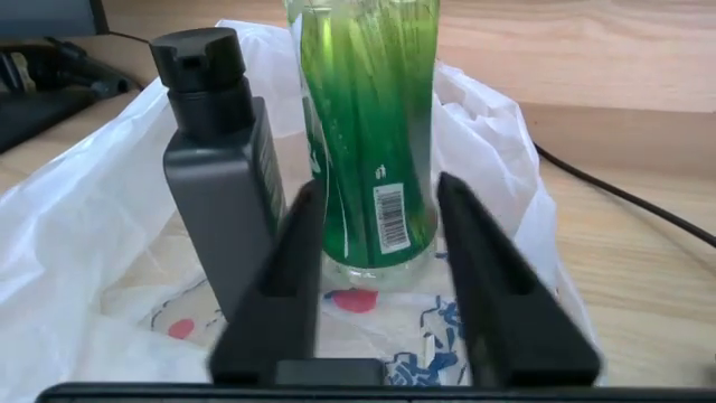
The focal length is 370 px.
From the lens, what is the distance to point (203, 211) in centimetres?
15.1

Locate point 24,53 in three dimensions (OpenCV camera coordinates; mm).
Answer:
(-484, -218, 534)

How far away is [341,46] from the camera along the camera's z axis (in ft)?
0.444

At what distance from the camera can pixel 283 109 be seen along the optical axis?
0.279m

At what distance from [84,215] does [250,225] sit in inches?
3.72

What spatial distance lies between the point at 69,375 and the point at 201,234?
8.0 cm

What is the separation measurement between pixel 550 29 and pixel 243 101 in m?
0.377

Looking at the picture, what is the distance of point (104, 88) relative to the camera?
1.754 ft

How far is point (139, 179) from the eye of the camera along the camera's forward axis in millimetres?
205

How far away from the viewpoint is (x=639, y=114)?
394 millimetres

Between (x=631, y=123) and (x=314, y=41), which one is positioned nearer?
(x=314, y=41)

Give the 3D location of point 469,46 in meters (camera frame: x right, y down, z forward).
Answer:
(0.131, -0.179, 0.419)

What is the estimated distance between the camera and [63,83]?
569 mm

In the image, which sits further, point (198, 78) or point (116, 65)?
point (116, 65)

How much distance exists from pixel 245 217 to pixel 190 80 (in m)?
0.057

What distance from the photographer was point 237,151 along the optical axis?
0.143m

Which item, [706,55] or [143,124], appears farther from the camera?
[706,55]
